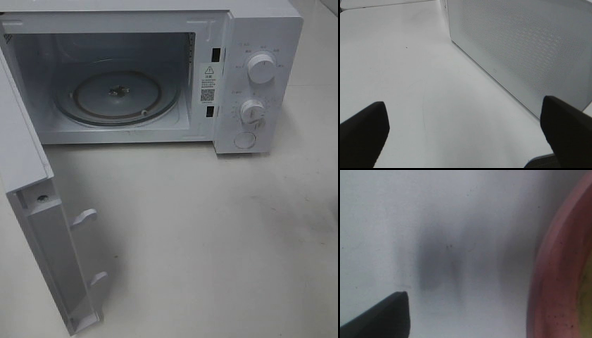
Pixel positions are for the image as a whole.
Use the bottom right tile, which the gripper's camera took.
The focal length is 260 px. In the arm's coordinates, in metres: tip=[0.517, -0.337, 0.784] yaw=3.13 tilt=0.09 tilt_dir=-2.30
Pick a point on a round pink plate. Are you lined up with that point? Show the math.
Round pink plate: at (555, 284)
Going straight down, the gripper lands at: (499, 292)
Offset right in the picture: about 0.026 m
Offset up in the picture: about 0.009 m
Picture right, in the arm's axes = (cos(yaw), sin(yaw)) = (cos(3.13), sin(3.13)) = (-1.000, 0.012)
Picture up, in the arm's axes = (-sin(yaw), cos(yaw)) = (-0.012, -1.000)
Move = offset right * picture right + offset up * picture up = 0.026 * (-1.000, 0.012) + 0.009 * (-0.012, -1.000) = (-0.026, -0.009) m
Goal = tip + move = (0.517, -0.337) + (-0.026, -0.009) = (0.491, -0.346) m
Length of the move = sqrt((-0.026)^2 + (-0.009)^2) = 0.028 m
Lined up (within 0.02 m)? 0.028 >= 0.02, so no
